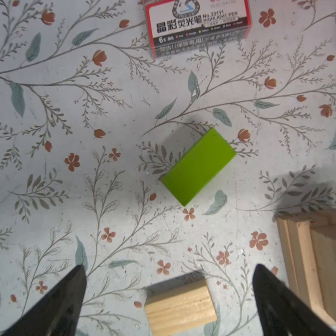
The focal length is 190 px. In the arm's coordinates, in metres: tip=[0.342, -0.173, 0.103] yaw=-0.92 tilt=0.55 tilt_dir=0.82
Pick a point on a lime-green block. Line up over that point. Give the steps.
Lime-green block: at (198, 167)
Going straight down, the gripper lands at: (176, 231)
Error right in the image ≈ 0.019 m
Error up in the image ≈ 0.056 m
Image right, in the arm's axes = (cos(yaw), sin(yaw)) = (cos(-0.92), sin(-0.92)) = (0.606, -0.796)
Image up, in the arm's axes = (-sin(yaw), cos(yaw)) = (0.796, 0.606)
Move = error right * image right + error up * image up = 0.019 * (0.606, -0.796) + 0.056 * (0.796, 0.606) = (0.056, 0.019) m
Target = tip + move = (0.342, -0.173) + (0.056, 0.019) = (0.398, -0.154) m
Distance to move = sqrt(0.056^2 + 0.019^2) = 0.059 m
Already lined up (within 0.02 m)? 0.059 >= 0.02, so no
